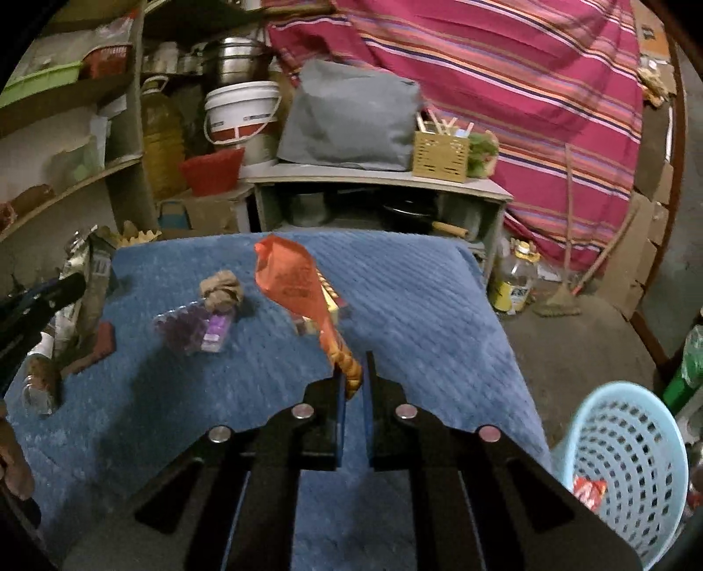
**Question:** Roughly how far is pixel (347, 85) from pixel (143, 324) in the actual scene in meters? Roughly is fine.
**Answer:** 0.77 meters

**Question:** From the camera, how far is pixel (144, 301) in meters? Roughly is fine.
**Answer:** 0.31 meters

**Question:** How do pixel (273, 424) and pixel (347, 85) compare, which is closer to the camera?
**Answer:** pixel (273, 424)

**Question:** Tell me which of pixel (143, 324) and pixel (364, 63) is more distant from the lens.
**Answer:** pixel (364, 63)

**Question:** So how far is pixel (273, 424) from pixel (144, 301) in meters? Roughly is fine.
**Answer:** 0.37 meters

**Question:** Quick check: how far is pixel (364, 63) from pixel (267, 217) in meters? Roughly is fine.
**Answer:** 0.69 meters

